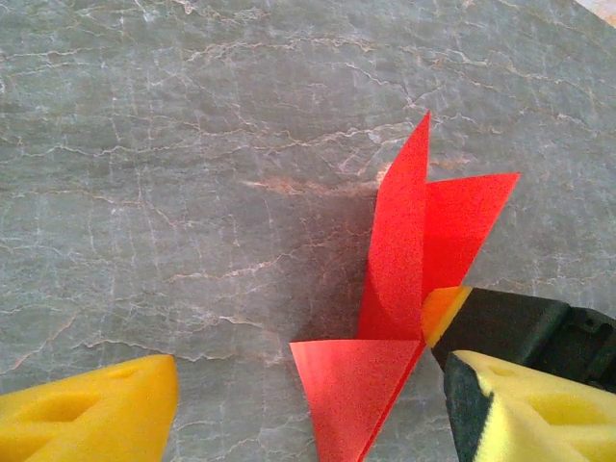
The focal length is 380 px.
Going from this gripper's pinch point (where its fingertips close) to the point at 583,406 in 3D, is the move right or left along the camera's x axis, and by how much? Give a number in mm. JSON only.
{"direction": "right", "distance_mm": 49}

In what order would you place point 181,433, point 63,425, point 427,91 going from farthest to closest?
1. point 427,91
2. point 181,433
3. point 63,425

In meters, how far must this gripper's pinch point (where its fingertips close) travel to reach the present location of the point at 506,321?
0.10

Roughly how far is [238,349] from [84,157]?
0.13 metres

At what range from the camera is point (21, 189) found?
18.1 centimetres

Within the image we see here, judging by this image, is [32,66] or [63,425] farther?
[32,66]

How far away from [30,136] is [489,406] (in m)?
0.22

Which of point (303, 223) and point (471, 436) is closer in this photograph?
point (471, 436)

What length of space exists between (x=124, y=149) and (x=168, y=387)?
0.15 meters

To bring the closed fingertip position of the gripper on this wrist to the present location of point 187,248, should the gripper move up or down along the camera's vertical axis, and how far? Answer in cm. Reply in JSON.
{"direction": "up", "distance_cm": 2.6}

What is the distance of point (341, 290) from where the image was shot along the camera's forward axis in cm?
23.6

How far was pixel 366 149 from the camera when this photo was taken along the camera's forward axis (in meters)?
0.26

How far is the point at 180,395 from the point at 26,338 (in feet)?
0.25

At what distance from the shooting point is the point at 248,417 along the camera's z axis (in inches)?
7.93

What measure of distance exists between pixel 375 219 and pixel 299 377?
10.6 centimetres

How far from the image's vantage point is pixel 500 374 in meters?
0.08

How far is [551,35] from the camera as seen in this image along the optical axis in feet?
1.23

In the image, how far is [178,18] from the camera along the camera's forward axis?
228mm

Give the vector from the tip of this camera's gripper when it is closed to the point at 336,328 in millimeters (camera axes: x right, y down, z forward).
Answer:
(19, 24, 136)

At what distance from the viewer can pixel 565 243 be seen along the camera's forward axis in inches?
12.78

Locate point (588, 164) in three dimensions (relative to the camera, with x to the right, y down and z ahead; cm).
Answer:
(27.2, -6.5, 35.8)

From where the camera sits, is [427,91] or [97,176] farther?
[427,91]

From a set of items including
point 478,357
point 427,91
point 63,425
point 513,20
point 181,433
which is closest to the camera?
point 63,425

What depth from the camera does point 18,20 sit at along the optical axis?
195mm

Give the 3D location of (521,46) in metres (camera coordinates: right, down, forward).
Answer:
(0.205, -0.174, 0.352)

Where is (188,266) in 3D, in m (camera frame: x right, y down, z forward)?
(-0.062, 0.018, 0.204)

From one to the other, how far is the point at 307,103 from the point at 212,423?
0.20 metres
